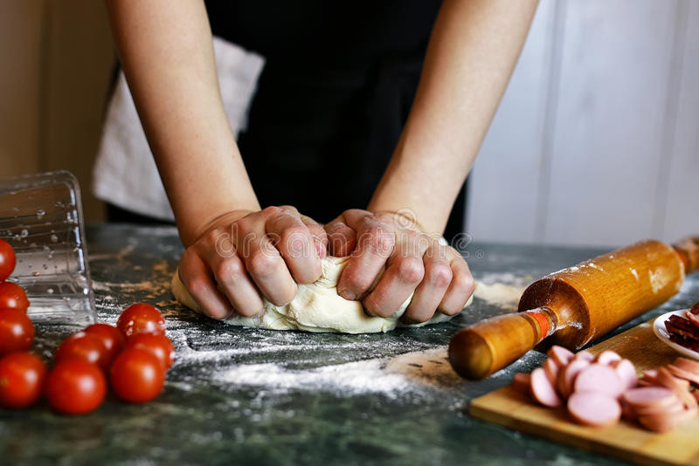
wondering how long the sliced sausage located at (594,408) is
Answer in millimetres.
24 mm.
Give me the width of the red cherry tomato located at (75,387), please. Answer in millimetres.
27 mm.
